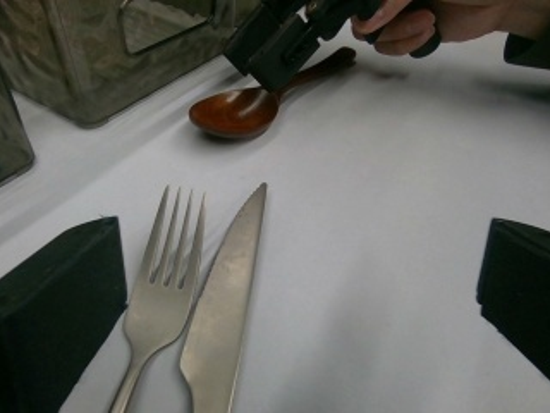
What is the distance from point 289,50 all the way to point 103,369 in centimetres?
17.6

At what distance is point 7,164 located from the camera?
0.574ft

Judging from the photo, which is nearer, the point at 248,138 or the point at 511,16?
the point at 248,138

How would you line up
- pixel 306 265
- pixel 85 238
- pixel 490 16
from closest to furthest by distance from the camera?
pixel 85 238 → pixel 306 265 → pixel 490 16

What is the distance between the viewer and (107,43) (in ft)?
0.636

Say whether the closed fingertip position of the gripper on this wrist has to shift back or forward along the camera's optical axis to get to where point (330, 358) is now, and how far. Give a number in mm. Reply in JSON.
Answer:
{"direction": "forward", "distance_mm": 28}

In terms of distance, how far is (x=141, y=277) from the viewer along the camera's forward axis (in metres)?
0.153

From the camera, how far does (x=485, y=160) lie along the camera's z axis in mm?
245

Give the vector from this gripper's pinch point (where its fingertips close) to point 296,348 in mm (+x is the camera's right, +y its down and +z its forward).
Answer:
(1, 47, 29)

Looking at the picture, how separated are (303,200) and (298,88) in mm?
114

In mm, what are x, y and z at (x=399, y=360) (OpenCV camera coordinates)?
(48, 60, 145)

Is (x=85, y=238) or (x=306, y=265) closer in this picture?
(x=85, y=238)

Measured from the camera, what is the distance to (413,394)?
13.7cm

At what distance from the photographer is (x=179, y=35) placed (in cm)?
23.9

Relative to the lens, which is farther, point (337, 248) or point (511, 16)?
point (511, 16)

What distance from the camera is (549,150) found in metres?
0.264

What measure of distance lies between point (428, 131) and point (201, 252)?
18.2 centimetres

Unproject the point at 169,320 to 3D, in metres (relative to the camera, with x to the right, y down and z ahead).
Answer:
(-0.040, 0.044, 0.142)

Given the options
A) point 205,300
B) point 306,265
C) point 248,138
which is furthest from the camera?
point 248,138

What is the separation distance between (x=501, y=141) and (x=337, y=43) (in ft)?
0.527

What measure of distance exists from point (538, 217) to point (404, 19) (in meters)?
0.152

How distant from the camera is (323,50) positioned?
0.323m

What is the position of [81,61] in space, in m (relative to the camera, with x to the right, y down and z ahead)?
(-0.098, -0.074, 0.187)

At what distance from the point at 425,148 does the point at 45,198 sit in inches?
8.73

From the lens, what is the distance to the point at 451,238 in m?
0.194

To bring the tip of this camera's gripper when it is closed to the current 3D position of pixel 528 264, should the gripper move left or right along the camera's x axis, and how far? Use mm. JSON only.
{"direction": "right", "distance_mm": 41}

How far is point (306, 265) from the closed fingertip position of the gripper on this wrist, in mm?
60
